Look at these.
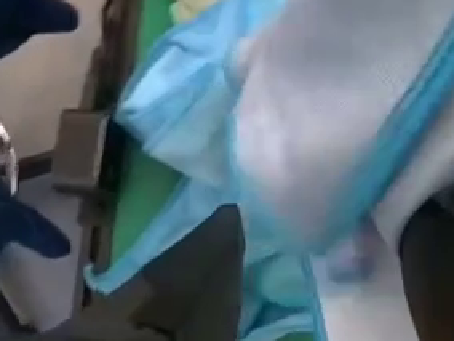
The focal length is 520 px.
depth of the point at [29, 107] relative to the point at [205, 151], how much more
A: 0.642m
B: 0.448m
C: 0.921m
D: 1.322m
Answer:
C
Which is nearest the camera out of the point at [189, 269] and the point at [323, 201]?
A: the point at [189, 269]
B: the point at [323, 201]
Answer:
A
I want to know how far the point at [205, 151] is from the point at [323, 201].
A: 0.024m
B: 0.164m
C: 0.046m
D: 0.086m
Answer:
B
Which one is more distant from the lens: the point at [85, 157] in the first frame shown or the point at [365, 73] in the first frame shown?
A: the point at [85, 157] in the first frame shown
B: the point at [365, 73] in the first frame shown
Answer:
A
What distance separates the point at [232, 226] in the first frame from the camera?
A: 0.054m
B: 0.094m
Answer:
B
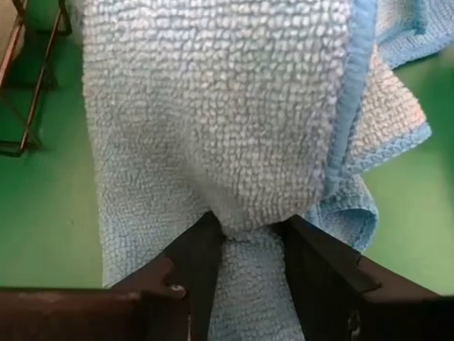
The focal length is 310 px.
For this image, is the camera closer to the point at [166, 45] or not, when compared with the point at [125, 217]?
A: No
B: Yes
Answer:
B
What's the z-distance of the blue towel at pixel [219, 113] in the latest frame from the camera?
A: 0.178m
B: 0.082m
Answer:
B
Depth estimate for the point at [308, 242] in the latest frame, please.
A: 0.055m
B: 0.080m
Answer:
B
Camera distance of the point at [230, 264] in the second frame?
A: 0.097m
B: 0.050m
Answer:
A
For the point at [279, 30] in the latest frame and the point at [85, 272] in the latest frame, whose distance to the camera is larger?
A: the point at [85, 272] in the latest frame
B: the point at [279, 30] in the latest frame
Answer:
A
